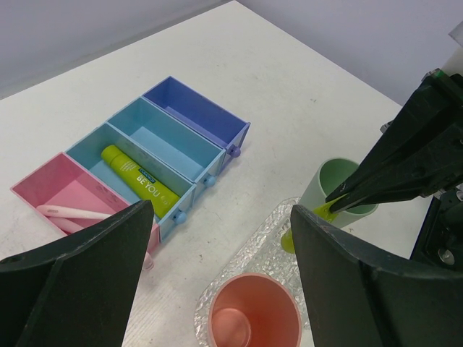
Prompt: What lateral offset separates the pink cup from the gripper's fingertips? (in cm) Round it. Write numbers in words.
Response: Right by three centimetres.

